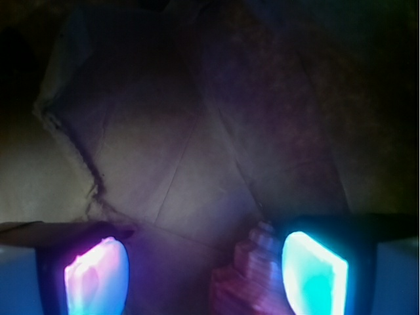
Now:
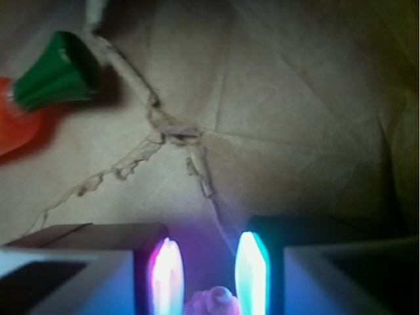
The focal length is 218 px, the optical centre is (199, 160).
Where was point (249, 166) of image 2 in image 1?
[181, 266]
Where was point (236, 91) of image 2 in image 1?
[185, 188]
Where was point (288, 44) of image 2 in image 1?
[243, 153]
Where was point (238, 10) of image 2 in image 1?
[204, 106]
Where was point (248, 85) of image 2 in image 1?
[197, 184]
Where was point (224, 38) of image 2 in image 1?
[184, 131]
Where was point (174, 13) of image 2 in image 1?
[139, 93]
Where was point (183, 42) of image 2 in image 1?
[142, 127]
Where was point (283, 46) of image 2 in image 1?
[238, 154]
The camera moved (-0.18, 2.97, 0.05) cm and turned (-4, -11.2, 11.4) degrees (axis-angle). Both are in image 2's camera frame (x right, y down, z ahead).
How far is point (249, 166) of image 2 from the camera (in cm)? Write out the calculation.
Match in image 1: (181, 266)
Lens distortion: small
Without the rotation = (181, 266) rotated by (4, 11.2, -11.4) degrees = (243, 246)
Parallax in y = 246 − 166 = 80 px
Pixels from centre = 246 − 160 = 86 px
Depth = (focal length × move down − pixels from centre × move ahead) ÷ parallax = (218 × 2.97 − 86 × 0.05) ÷ 80 = (647.46 − 4.3) ÷ 80 = 643.16 ÷ 80 = 8.0 cm
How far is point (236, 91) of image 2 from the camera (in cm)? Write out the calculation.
Match in image 1: (185, 188)
Lens distortion: small
Without the rotation = (185, 188) rotated by (4, 11.2, -11.4) degrees = (232, 171)
Parallax in y = 171 − 91 = 80 px
Pixels from centre = 171 − 160 = 11 px
Depth = (focal length × move down − pixels from centre × move ahead) ÷ parallax = (218 × 2.97 − 11 × 0.05) ÷ 80 = (647.46 − 0.55) ÷ 80 = 646.91 ÷ 80 = 8.1 cm
